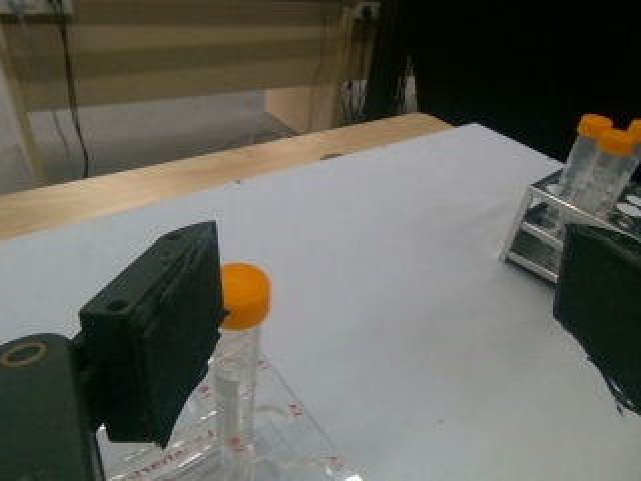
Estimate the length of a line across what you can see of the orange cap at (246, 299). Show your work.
Real size ≈ 2.1 cm
Endpoints: (246, 263), (246, 327)
Size in the image = 327 - 263 = 64 px
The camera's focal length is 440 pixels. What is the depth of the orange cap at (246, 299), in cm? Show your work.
Depth = focal length * real size / size in the image = 440 * 2.1 / 64 = 14.4 cm
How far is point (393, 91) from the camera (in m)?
1.566
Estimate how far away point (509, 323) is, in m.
0.315
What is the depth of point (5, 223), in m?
0.359
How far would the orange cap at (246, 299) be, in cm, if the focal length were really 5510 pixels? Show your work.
Depth = focal length * real size / size in the image = 5510 * 2.1 / 64 = 180.8 cm
